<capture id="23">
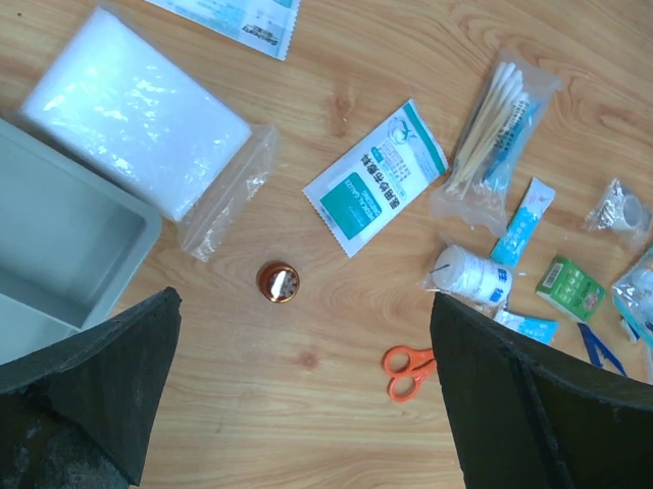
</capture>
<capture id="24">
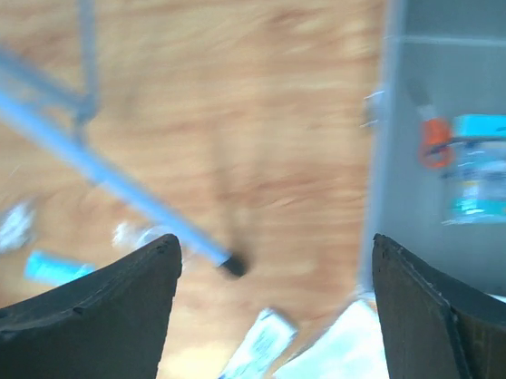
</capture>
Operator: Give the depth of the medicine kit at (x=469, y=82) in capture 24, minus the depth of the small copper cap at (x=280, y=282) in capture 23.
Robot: 0.080 metres.
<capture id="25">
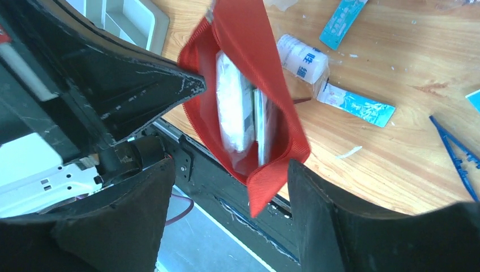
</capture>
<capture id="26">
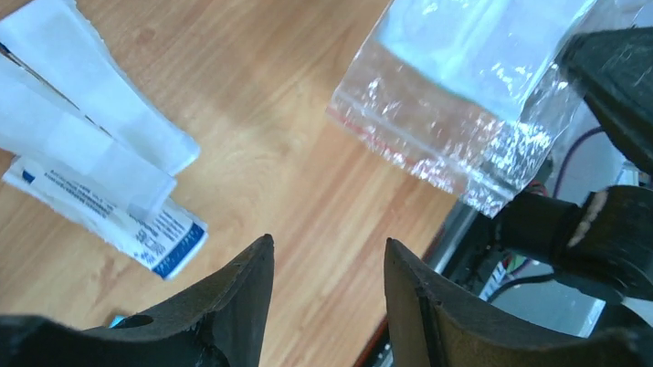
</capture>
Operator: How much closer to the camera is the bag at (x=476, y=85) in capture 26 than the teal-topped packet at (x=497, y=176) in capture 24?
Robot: 0.188 metres.
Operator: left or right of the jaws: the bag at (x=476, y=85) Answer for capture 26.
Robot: Right.
